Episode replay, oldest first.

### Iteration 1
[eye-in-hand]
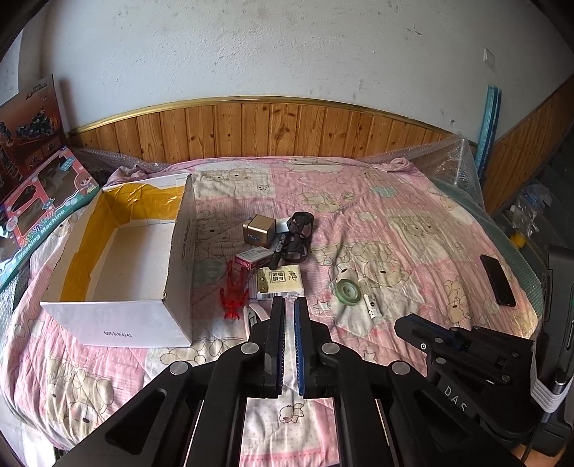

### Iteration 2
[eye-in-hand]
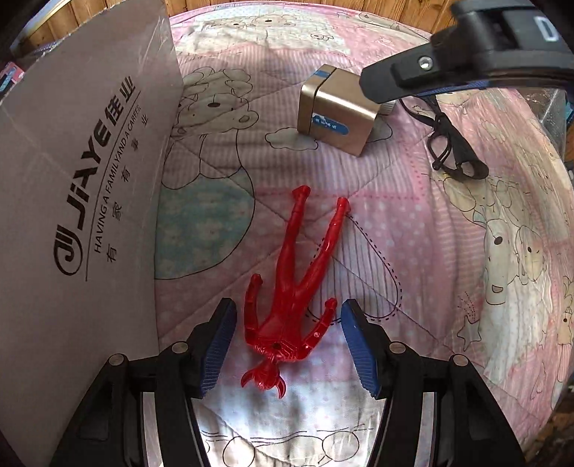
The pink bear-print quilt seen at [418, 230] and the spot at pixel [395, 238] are 2.3 centimeters apart.
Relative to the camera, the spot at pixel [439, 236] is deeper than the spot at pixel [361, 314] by 4.2 centimeters.
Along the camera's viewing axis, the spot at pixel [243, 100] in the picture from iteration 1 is 63.2 centimeters out.
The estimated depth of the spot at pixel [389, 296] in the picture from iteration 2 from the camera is 12.8 centimeters.
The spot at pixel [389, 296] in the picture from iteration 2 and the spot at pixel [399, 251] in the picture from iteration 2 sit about 3.1 centimeters from each other.
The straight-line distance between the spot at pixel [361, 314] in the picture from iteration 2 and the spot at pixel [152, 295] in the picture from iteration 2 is 11.7 centimeters.
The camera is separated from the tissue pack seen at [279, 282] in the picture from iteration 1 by 36.3 centimeters.
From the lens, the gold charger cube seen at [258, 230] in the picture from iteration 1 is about 43.1 centimeters away.
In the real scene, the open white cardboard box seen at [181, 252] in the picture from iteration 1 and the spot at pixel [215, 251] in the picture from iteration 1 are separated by 12.8 centimeters, point to point.
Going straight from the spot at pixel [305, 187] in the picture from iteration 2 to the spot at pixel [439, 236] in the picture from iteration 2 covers 10.6 centimeters.
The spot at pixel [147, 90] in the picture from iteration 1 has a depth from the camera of 53.2 centimeters.
